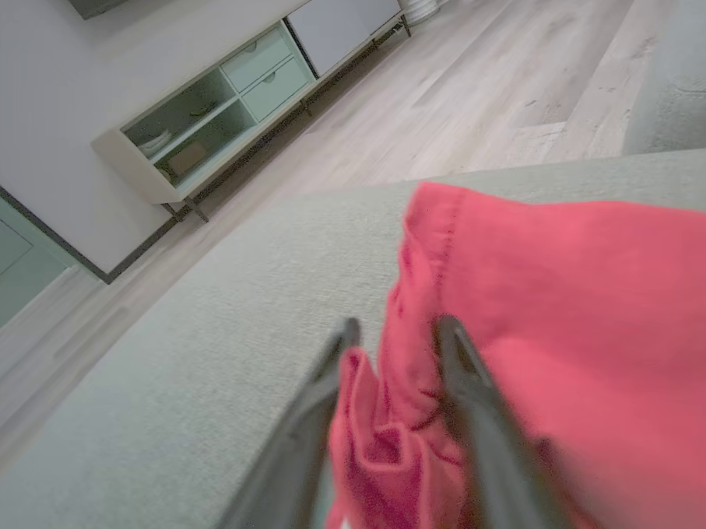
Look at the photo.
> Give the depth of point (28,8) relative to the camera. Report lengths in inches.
65.3
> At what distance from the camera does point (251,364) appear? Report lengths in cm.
23.9
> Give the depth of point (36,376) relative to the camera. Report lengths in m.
1.641
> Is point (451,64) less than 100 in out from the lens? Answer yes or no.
Yes.
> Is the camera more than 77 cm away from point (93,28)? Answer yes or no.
Yes.
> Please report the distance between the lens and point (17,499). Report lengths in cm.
28.6
